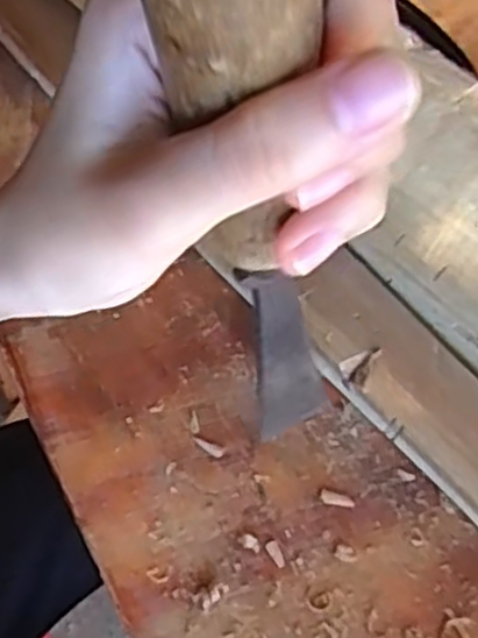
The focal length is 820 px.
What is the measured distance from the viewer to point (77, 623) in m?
1.11

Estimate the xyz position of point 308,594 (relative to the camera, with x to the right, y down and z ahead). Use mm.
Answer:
(24, 98, 310)

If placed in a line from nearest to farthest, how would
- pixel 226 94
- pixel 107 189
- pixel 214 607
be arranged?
pixel 226 94 < pixel 107 189 < pixel 214 607

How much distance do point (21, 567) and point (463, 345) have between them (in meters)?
0.32

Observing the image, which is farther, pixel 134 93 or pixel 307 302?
pixel 307 302

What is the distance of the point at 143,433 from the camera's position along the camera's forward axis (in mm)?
322

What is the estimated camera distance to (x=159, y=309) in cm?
34.2

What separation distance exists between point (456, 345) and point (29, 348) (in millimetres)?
169

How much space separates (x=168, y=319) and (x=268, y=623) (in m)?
0.12

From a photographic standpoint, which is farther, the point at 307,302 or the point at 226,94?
the point at 307,302

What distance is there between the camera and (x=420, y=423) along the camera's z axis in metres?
0.32

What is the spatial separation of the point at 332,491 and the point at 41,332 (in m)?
0.13

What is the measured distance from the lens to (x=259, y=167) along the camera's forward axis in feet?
0.48

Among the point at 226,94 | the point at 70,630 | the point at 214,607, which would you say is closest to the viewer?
the point at 226,94

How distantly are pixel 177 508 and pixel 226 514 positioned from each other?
18mm

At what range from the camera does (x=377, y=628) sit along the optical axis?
0.31 m

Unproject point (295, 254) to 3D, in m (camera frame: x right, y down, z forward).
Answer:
(0.012, -0.014, 0.180)

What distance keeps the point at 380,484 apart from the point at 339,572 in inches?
1.45

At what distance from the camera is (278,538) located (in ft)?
1.04

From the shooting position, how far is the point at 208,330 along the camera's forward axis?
0.34m

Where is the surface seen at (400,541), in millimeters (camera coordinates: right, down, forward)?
(59, 82, 322)

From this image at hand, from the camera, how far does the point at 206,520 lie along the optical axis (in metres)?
0.31

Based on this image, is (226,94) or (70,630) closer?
(226,94)
